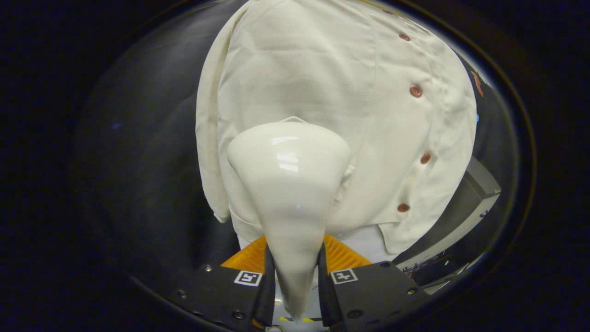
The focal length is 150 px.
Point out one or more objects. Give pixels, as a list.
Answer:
- garment steamer (290, 193)
- booth wall (152, 152)
- shirt (322, 83)

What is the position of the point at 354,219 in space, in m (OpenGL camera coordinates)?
(0.060, -0.063, -0.145)

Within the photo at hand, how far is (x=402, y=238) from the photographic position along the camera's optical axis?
0.165 m

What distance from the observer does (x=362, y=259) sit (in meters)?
0.079

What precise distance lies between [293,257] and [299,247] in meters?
0.011

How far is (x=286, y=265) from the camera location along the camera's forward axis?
9.0 centimetres

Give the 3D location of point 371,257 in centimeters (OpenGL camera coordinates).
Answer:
(12.2, -17.1, -18.4)

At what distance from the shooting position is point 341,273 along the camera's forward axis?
0.060 metres

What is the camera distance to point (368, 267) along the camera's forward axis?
0.061 metres

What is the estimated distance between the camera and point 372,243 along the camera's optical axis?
175 millimetres

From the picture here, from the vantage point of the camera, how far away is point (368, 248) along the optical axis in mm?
179

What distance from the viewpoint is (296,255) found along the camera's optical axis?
9.1 cm
